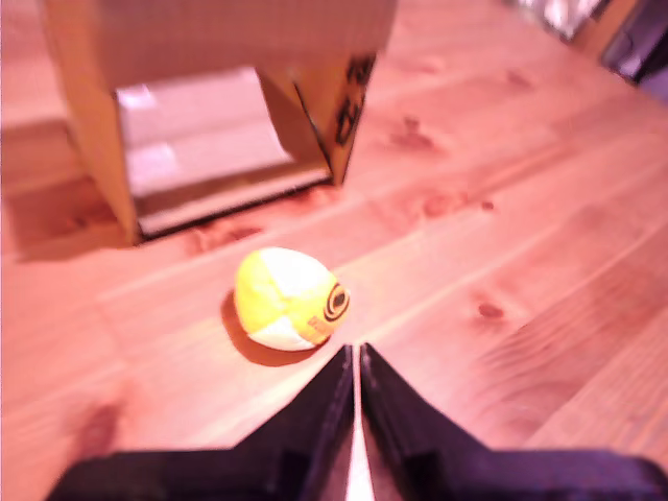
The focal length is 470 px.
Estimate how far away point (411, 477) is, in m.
0.065
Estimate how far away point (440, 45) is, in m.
0.524
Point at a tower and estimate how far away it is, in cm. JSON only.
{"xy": [208, 105], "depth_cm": 30.7}
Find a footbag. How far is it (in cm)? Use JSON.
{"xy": [288, 299], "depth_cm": 21.9}
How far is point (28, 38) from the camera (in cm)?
38.2
